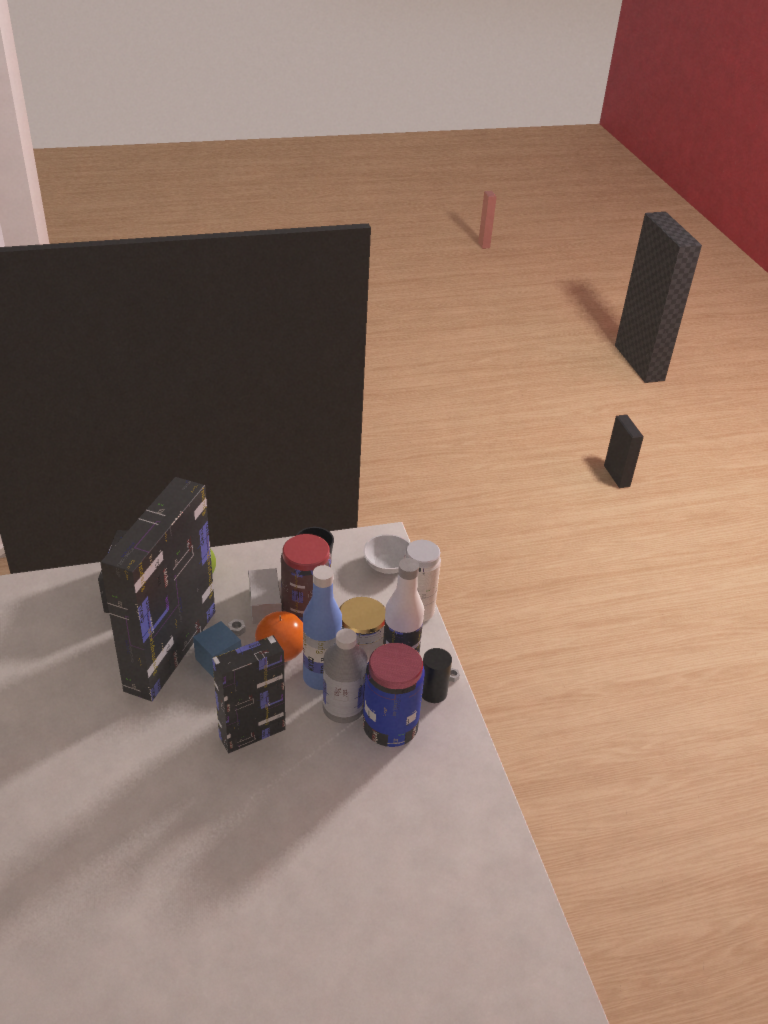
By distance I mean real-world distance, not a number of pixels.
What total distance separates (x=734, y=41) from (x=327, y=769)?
15.069 feet

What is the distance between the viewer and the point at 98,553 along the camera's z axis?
2.271 meters

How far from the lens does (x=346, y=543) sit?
6.194ft

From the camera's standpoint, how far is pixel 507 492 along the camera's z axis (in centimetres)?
345.5

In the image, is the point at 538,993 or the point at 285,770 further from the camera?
the point at 285,770

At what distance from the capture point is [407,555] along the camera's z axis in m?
1.662

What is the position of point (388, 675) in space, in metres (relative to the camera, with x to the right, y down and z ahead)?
(0.006, 0.234, 1.456)

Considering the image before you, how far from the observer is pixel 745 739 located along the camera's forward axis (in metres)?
2.707

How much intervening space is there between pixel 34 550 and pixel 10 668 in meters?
0.643

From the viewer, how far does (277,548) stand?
6.128ft

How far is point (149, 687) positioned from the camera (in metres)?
1.563

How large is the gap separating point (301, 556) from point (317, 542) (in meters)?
0.042

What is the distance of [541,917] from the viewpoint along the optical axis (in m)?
1.347

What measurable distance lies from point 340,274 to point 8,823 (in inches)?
45.10

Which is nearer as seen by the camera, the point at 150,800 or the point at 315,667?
the point at 150,800

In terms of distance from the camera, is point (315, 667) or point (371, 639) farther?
point (371, 639)

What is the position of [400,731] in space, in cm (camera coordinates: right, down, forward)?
(2.5, 32.7, 151.5)
